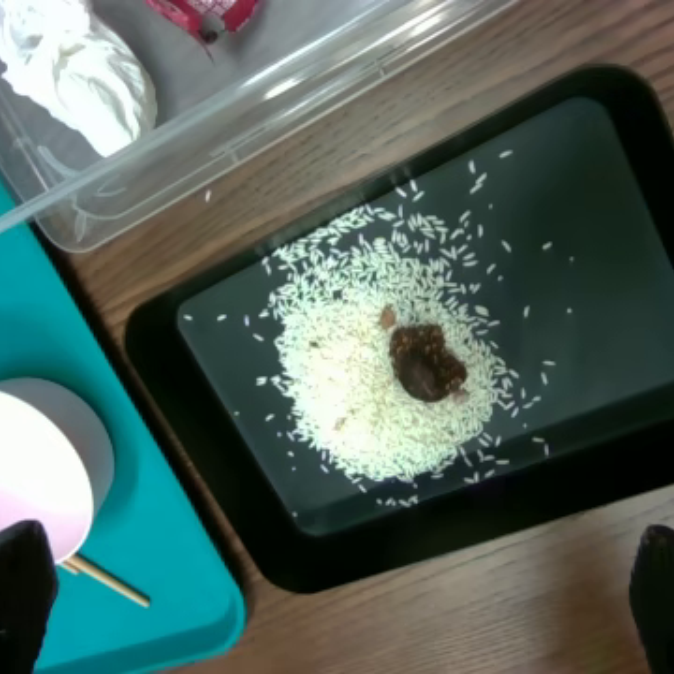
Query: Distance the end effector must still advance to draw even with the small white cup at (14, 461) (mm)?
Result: 244 millimetres
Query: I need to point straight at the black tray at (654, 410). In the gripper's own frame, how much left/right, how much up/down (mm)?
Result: right 160 millimetres, then down 93 millimetres
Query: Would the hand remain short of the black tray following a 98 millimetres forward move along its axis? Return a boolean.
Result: true
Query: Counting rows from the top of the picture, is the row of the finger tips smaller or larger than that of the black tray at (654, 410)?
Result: larger
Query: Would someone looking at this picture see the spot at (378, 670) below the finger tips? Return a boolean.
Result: true
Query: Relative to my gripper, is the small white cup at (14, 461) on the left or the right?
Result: left
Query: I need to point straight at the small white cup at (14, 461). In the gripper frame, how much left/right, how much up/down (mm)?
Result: left 210 millimetres, then down 163 millimetres
